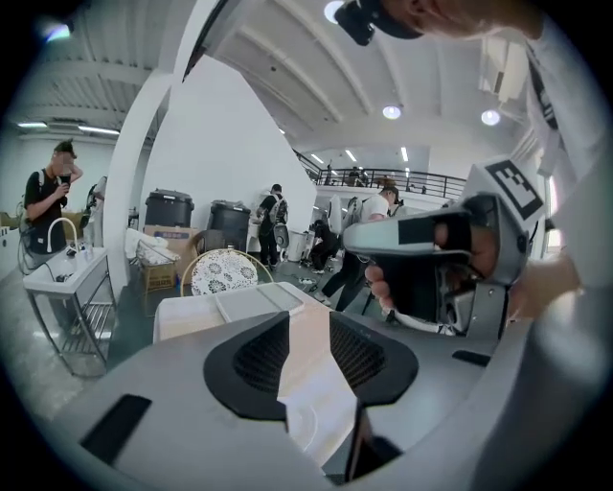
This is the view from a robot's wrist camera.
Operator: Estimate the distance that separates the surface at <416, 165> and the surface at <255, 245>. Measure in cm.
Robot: 798.7 centimetres.
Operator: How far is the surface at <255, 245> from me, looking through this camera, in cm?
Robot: 294.1 centimetres.
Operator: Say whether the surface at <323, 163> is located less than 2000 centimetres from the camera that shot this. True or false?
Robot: True.
